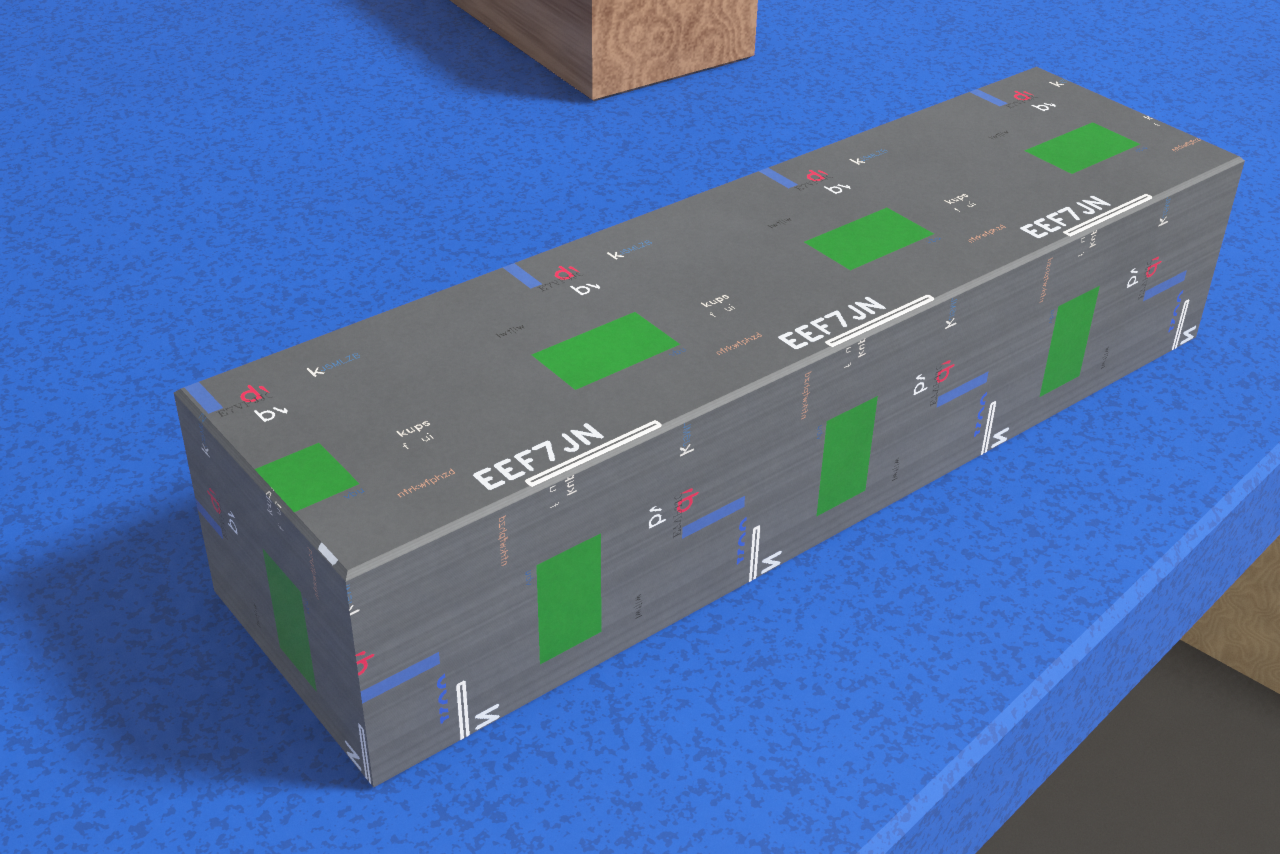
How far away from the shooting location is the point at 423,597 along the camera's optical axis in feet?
0.649

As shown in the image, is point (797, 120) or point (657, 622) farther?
point (797, 120)

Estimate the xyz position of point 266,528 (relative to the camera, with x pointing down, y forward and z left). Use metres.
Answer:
(0.013, 0.206, 0.049)

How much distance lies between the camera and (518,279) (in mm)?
241

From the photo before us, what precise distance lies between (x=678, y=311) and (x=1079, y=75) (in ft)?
0.676

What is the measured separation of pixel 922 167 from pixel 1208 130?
0.442 ft

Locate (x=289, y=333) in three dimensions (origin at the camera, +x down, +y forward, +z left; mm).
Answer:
(-18, 298, 67)

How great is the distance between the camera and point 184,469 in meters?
0.265

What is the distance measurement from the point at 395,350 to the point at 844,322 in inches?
2.61

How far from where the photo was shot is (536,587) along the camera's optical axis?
8.31 inches

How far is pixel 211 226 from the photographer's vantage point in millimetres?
330

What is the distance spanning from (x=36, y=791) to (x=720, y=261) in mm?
125

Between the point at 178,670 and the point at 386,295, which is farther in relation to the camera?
the point at 386,295

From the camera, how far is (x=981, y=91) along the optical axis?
0.296 metres

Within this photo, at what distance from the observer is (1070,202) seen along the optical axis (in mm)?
263

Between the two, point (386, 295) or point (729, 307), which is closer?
point (729, 307)

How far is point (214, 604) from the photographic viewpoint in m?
0.239

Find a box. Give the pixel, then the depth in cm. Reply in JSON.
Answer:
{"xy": [684, 401], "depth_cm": 21.6}
